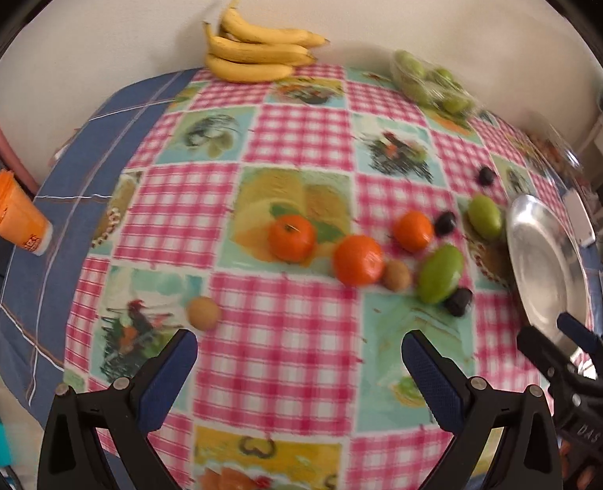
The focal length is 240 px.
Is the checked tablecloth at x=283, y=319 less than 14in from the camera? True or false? true
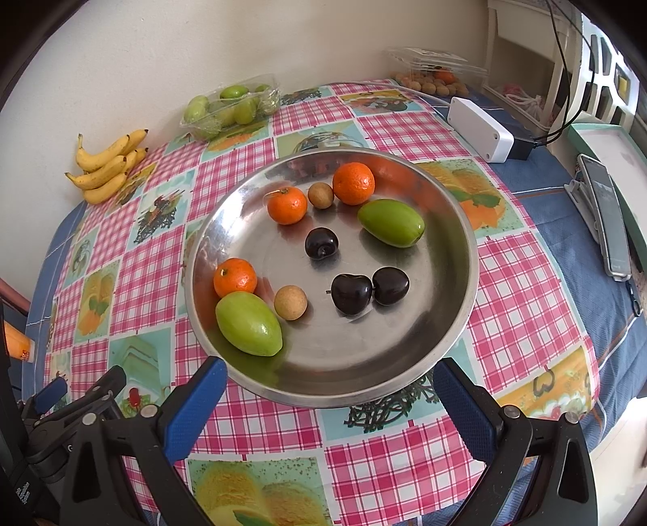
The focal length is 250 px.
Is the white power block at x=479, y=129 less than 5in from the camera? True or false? false
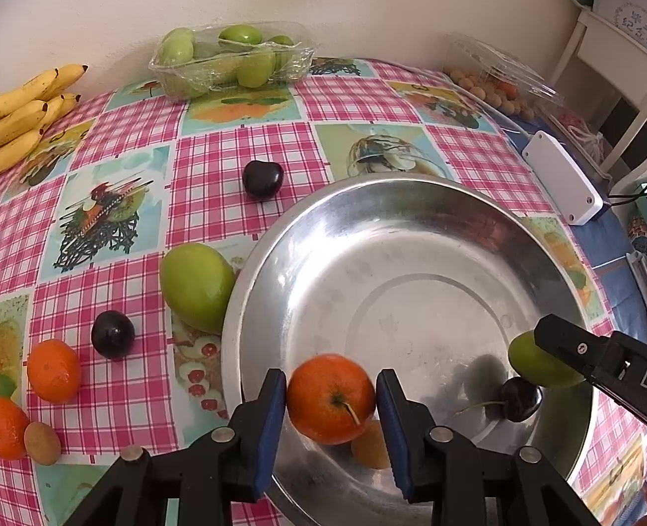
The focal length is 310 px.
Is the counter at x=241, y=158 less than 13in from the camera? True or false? true
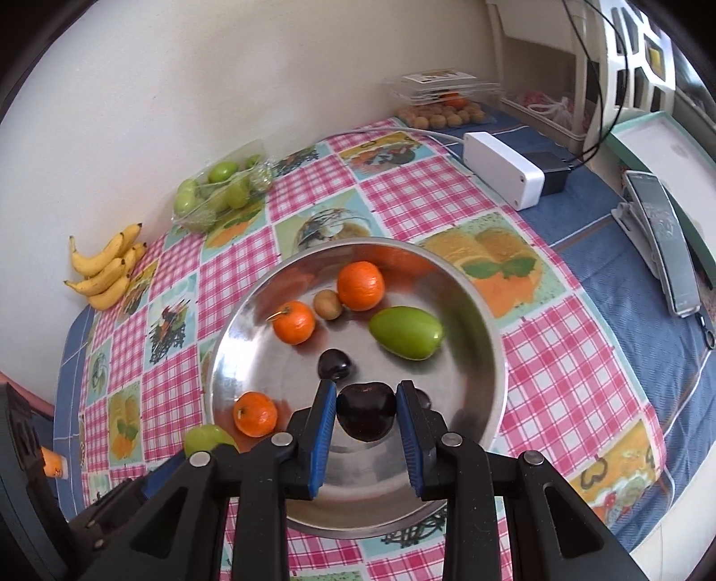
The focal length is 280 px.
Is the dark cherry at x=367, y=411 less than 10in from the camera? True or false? true
